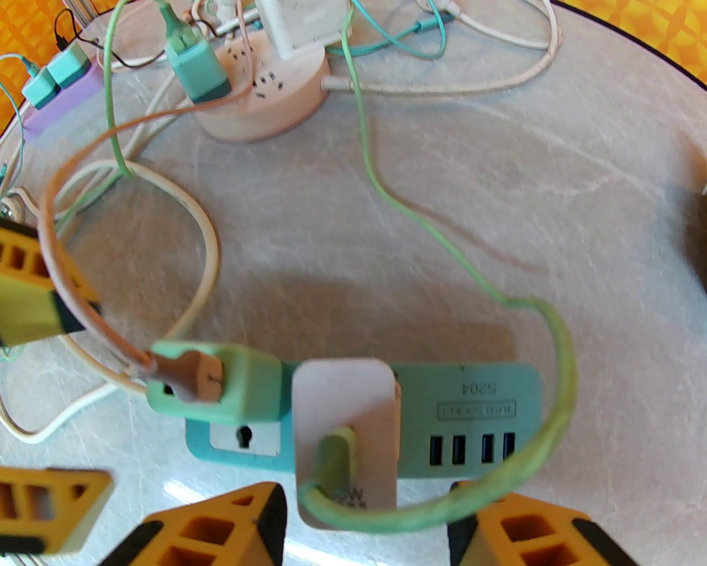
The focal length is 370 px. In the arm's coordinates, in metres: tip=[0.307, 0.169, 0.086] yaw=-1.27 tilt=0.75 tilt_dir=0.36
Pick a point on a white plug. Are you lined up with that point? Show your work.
White plug: pixel (346, 409)
Spot straight below the gripper: (366, 487)
Gap right in the image ≈ -0.005 m
Gap up in the image ≈ 0.022 m
Image right, in the arm's axes = (cos(yaw), sin(yaw)) = (cos(-1.27), sin(-1.27)) = (0.296, -0.955)
Image up, in the arm's axes = (-sin(yaw), cos(yaw)) = (0.955, 0.296)
Move = gap right × image right + gap up × image up = -0.005 × (0.296, -0.955) + 0.022 × (0.955, 0.296) = (0.020, 0.011) m
Target = tip + move = (0.307, 0.169) + (0.020, 0.011) = (0.327, 0.180) m
Distance to move = √(0.020² + 0.011²) = 0.023 m
Lined up (within 0.02 m)? 0.023 ≥ 0.02, so no
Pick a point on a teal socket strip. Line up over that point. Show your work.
Teal socket strip: pixel (469, 398)
Spot straight below the gripper: (366, 487)
Gap right in the image ≈ 0.040 m
Gap up in the image ≈ 0.025 m
Image right, in the arm's axes = (cos(yaw), sin(yaw)) = (cos(-1.27), sin(-1.27)) = (0.296, -0.955)
Image up, in the arm's axes = (-sin(yaw), cos(yaw)) = (0.955, 0.296)
Move = gap right × image right + gap up × image up = 0.040 × (0.296, -0.955) + 0.025 × (0.955, 0.296) = (0.036, -0.031) m
Target = tip + move = (0.307, 0.169) + (0.036, -0.031) = (0.343, 0.138) m
Distance to move = √(0.036² + (-0.031)²) = 0.048 m
Already lined up (within 0.02 m)? 0.048 ≥ 0.02, so no
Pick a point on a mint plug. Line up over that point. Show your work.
Mint plug: pixel (254, 381)
Spot straight below the gripper: (366, 487)
Gap right in the image ≈ -0.036 m
Gap up in the image ≈ 0.030 m
Image right, in the arm's axes = (cos(yaw), sin(yaw)) = (cos(-1.27), sin(-1.27)) = (0.296, -0.955)
Image up, in the arm's axes = (-sin(yaw), cos(yaw)) = (0.955, 0.296)
Move = gap right × image right + gap up × image up = -0.036 × (0.296, -0.955) + 0.030 × (0.955, 0.296) = (0.018, 0.043) m
Target = tip + move = (0.307, 0.169) + (0.018, 0.043) = (0.325, 0.212) m
Distance to move = √(0.018² + 0.043²) = 0.047 m
Already lined up (within 0.02 m)? 0.047 ≥ 0.02, so no
